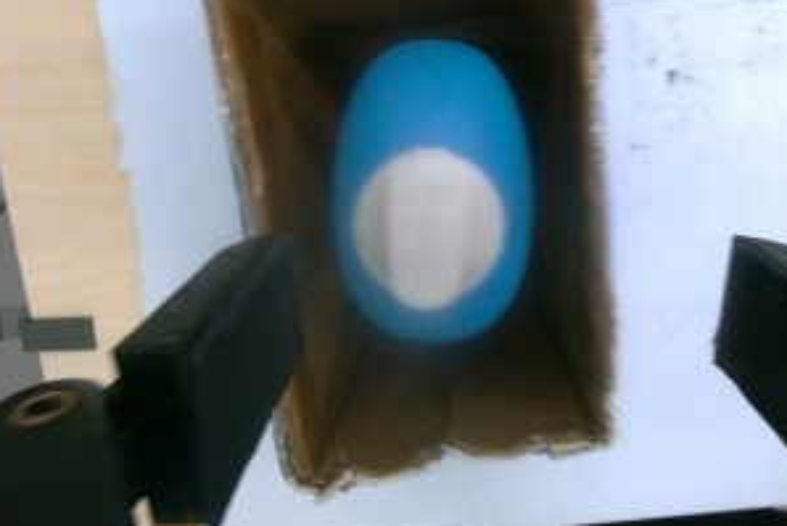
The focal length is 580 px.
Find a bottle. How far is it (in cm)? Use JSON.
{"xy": [434, 210], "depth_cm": 14.4}
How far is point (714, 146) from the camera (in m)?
0.313
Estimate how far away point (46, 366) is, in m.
0.353
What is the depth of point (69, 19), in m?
0.321
